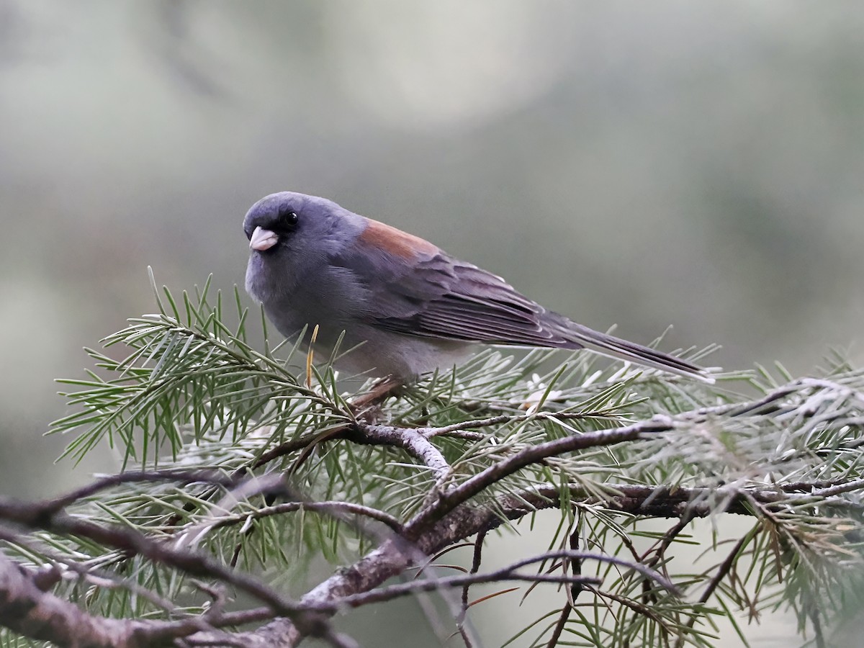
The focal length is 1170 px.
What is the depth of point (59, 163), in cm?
44.7
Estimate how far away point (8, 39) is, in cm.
43.0
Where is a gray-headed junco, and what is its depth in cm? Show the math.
Pixel: (398, 294)
Edges: (250, 246), (709, 381)
Span in pixels = √((709 - 250)² + (381 - 246)²) = 478 px
Real span ≈ 14.5 cm
Depth = focal length · real span / span in pixels = 1170 · 14.5 / 478 = 35.5 cm
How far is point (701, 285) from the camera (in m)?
0.45
